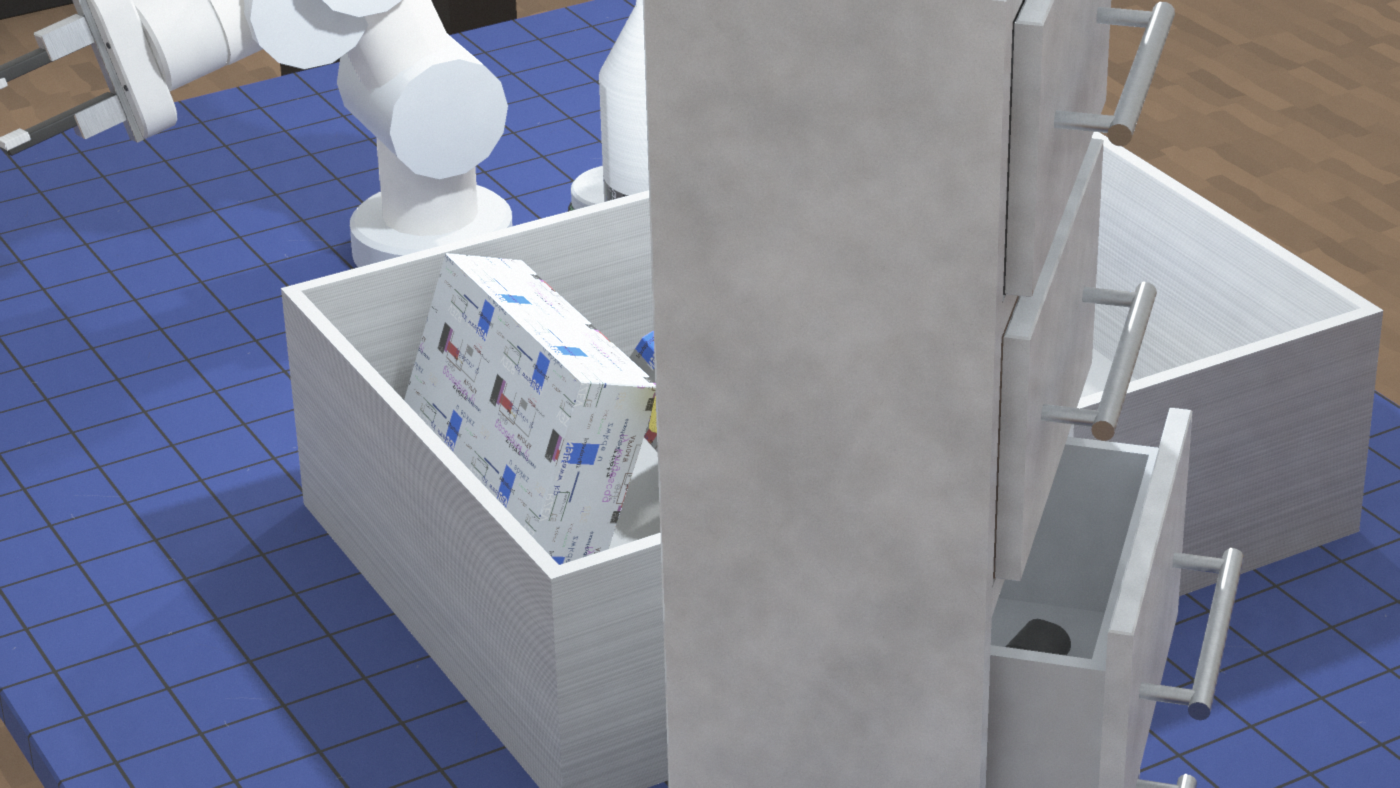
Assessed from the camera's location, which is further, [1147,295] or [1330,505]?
[1330,505]

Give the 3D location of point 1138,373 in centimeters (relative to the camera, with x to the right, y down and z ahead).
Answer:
(32.1, -1.5, 217.1)

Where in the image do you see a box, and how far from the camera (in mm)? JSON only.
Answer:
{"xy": [531, 401], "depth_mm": 1886}

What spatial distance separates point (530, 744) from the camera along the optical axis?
1773mm

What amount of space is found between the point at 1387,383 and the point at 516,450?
191.8cm

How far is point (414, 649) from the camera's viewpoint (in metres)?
1.905

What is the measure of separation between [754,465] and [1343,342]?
2.206 feet

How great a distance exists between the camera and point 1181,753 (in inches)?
70.67

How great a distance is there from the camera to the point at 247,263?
2367 mm

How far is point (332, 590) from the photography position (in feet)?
6.448

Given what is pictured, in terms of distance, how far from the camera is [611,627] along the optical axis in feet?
5.599

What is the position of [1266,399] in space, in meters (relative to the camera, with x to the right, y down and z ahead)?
(0.362, 0.004, 1.896)

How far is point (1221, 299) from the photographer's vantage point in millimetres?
2053

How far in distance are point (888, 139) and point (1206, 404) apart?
0.664 metres

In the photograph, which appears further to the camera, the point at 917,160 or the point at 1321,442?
the point at 1321,442

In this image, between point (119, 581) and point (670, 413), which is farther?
point (119, 581)

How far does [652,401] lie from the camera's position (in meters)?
1.874

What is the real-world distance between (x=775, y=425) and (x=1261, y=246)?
740 mm
